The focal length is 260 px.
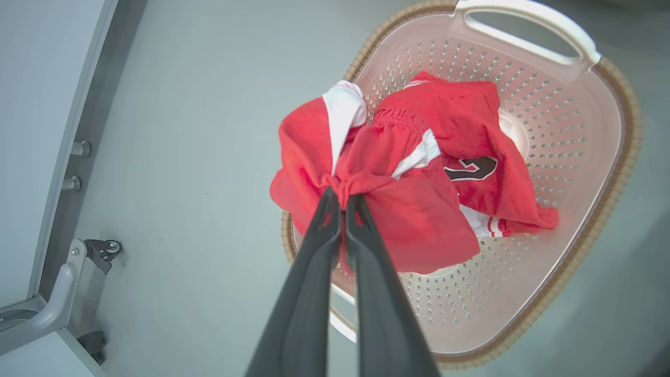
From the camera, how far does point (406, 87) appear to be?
308 mm

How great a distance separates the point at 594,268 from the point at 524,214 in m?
0.209

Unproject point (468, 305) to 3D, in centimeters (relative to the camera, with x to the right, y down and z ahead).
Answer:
(14.7, 13.8, 27.5)

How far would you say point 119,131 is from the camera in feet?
1.765

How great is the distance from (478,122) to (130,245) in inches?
26.80

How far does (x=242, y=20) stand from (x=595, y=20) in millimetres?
523

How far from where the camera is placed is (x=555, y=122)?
10.44 inches

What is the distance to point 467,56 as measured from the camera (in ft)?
0.864

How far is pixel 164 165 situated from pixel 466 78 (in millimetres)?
545

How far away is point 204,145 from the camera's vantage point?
0.475 metres

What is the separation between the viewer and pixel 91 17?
1.397 ft

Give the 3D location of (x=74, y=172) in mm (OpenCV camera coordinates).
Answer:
(-607, -16, 567)

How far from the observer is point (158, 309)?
0.524 metres

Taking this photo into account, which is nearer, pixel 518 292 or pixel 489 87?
pixel 518 292

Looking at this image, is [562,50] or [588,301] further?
[588,301]

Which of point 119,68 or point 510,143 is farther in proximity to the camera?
point 119,68

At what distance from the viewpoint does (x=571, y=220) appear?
21.8 cm
